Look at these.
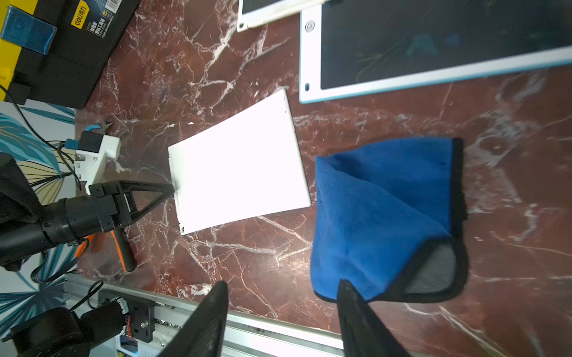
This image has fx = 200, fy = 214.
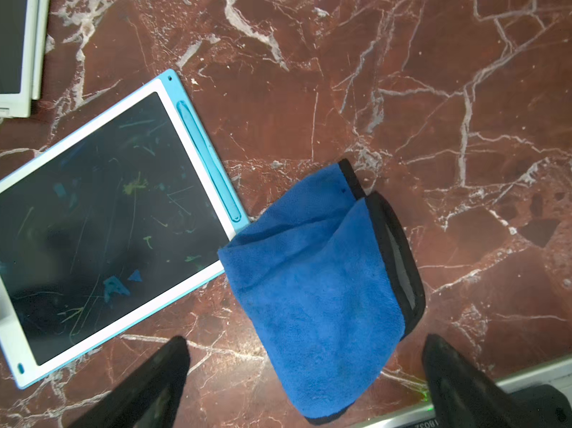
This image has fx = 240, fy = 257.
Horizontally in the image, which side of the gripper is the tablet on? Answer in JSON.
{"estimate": "left"}
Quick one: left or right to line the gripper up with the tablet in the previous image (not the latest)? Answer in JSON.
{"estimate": "right"}
